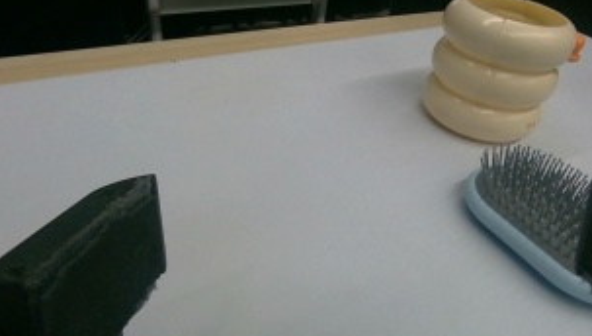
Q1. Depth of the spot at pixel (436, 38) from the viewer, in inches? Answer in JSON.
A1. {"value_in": 20.6}

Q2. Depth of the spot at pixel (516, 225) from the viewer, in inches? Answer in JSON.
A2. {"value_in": 9.4}

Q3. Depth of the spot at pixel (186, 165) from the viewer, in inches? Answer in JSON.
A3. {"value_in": 11.5}

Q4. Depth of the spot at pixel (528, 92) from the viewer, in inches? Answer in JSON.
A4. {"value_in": 12.1}

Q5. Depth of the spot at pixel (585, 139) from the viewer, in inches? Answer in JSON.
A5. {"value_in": 14.5}

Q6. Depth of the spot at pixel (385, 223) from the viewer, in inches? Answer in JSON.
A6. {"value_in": 10.4}

